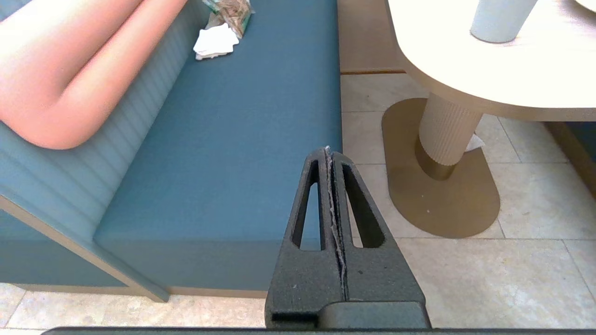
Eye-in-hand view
Input: I want the one farther from the camera, the spot at pixel (481, 181) or the bench near (241, 153).
Output: the spot at pixel (481, 181)
Input: Tell me how far into the scene the spot at pixel (453, 93) sits, measured from the camera.
Output: ~32.9 centimeters
Input: Would you say the spot at pixel (265, 144) or the spot at pixel (578, 90) is farther from the camera?
Output: the spot at pixel (265, 144)
Input: How far would I have to move to get from the spot at pixel (229, 273) to the spot at pixel (265, 144) in a straight line?
Output: ~31.3 centimeters
Input: Which is closest to the camera between the spot at pixel (229, 273) and the spot at pixel (323, 24)?
Output: the spot at pixel (229, 273)
Input: What's the range from the camera to the spot at pixel (75, 192)?
Output: ~55.3 centimeters
Input: How much is the distance from the spot at pixel (481, 181) to the bench near (241, 153)?
Output: ~89.0 centimeters
